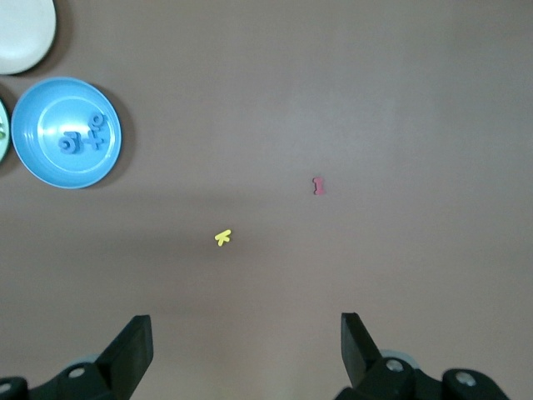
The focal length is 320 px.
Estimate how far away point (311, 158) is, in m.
0.610
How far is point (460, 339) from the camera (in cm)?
65.8
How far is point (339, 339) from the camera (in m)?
0.658
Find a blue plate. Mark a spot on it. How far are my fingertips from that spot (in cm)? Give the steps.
Where the fingertips would meet: pixel (247, 318), depth ~ 16.4 cm
Blue plate: pixel (65, 125), depth ~ 59.7 cm
Ahead = object depth - fingertip depth = 59.7 - 16.4 = 43.3 cm
Right of the fingertips ~ -36.8 cm
Down from the fingertips ~ -20.2 cm
Distance = sqrt(ahead**2 + right**2 + down**2) = sqrt(43.3**2 + (-36.8)**2 + (-20.2)**2) = 60.3 cm
